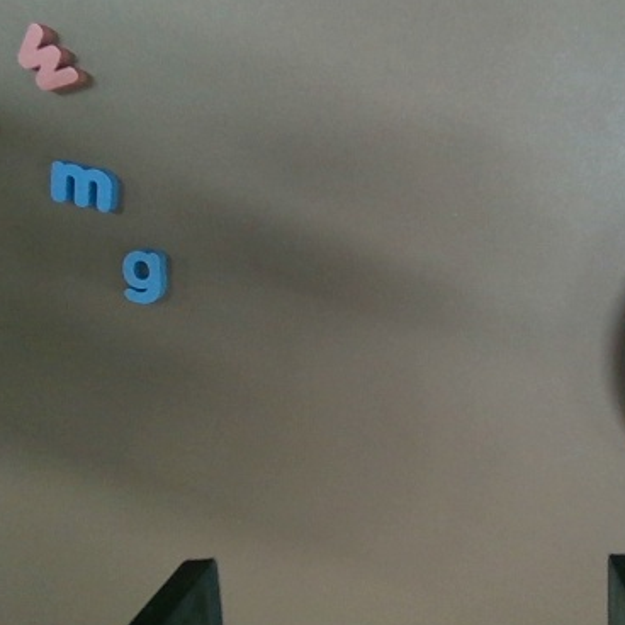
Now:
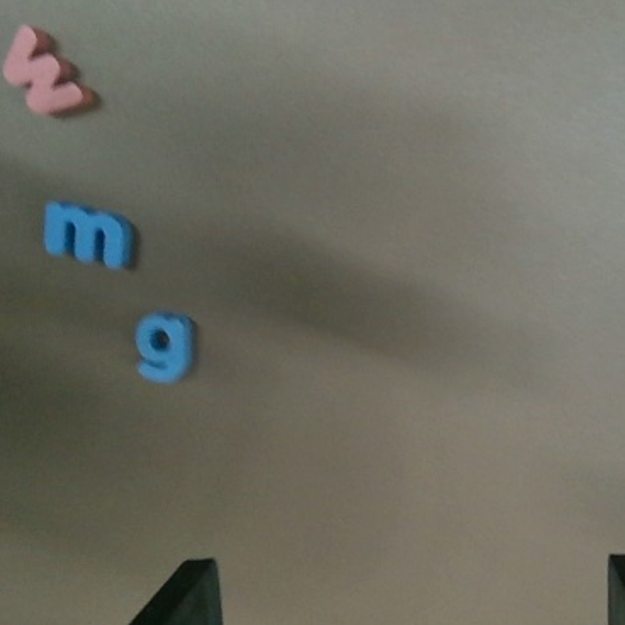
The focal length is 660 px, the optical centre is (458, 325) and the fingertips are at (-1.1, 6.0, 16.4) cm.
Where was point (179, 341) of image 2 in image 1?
[156, 270]
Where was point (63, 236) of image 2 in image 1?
[65, 187]
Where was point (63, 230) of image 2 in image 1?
[65, 181]
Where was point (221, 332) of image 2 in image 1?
[193, 266]
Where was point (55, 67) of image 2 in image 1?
[57, 54]
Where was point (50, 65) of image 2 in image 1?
[53, 53]
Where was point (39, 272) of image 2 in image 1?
[45, 213]
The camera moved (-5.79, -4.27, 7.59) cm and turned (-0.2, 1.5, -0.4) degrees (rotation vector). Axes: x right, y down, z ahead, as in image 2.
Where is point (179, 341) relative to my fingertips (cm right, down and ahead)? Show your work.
Same point in image 1: (156, 270)
Lens distortion: small
Corrected for the turn = (156, 270) rotated by (0.2, -1.5, 0.4) degrees = (135, 265)
Shift in y = 265 - 341 = -76 px
Pixels from centre = 265 - 325 = -60 px
Depth = (focal length · move down - pixels from centre · move ahead) / shift = (660 · (-4.27) - (-60) · 7.59) / (-76) = (-2818.2 - (-455.4)) / (-76) = -2362.8 / (-76) = 31.1 cm
Right of the camera ≈ -13.3 cm
Down from the camera ≈ 0.7 cm
Offset = (right, down, depth) - fingertips = (-13.3, 0.7, 31.1) - (-1.1, 6.0, 16.4) = (-12.2, -5.3, 14.7) cm
Between the fingers? no
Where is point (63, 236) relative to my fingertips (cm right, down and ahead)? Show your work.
Same point in image 1: (65, 187)
Lens distortion: small
Corrected for the turn = (65, 187) rotated by (0.2, -1.5, 0.4) degrees = (42, 179)
Shift in y = 179 - 236 = -57 px
Pixels from centre = 179 - 325 = -146 px
Depth = (focal length · move down - pixels from centre · move ahead) / shift = (660 · (-4.27) - (-146) · 7.59) / (-57) = (-2818.2 - (-1108.14)) / (-57) = -1710.06 / (-57) = 30.0 cm
Right of the camera ≈ -18.2 cm
Down from the camera ≈ -4.1 cm
Offset = (right, down, depth) - fingertips = (-18.2, -4.1, 30.0) - (-1.1, 6.0, 16.4) = (-17.1, -10.1, 13.6) cm
Between the fingers? no
